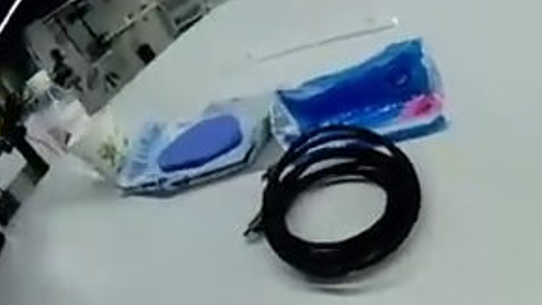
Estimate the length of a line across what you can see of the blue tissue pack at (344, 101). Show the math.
Physical size: about 13.9 cm
Opposite edges: (272, 116), (439, 83)
Size in the image = sqrt((439 - 272)^2 + (116 - 83)^2) = 170 px
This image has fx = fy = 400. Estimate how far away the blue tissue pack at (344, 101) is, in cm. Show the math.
Depth = focal length * physical size / size in the image = 400 * 13.9 / 170 = 32.7 cm
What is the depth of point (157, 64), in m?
0.892
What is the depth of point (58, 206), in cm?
51.2
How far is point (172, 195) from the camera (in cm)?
36.1
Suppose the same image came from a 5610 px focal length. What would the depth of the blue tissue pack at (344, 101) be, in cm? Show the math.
Depth = focal length * physical size / size in the image = 5610 * 13.9 / 170 = 458.7 cm
